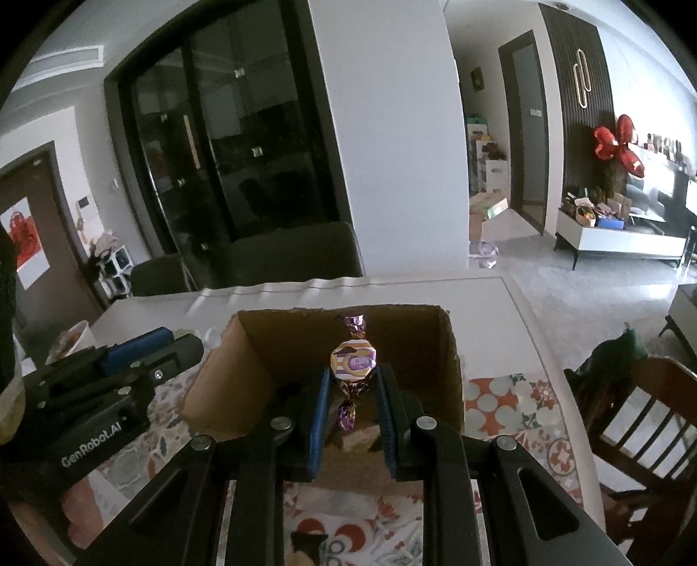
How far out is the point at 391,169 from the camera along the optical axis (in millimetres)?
1123

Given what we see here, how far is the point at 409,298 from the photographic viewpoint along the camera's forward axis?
19.92 inches

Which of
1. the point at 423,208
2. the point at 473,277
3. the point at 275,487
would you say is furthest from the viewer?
the point at 423,208

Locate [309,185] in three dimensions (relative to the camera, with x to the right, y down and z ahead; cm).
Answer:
(-22.7, -59.9, 130.7)

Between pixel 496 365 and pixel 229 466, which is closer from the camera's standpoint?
pixel 229 466

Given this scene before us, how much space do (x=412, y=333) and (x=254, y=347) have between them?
0.627 feet

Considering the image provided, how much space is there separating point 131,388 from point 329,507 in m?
0.253

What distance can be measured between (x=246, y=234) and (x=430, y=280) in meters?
1.340

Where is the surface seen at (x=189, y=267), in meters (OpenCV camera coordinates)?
(-1.271, -0.252, 1.802)

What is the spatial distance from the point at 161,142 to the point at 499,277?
6.497 ft

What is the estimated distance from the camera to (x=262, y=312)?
11.08 inches

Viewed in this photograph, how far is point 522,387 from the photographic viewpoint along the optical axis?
0.300m

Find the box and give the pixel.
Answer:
(448, 374)

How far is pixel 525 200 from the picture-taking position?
264.8 cm

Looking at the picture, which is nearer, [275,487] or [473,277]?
[275,487]

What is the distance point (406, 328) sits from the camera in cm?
26.3

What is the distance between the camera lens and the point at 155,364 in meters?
0.103

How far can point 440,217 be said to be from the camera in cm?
123.1
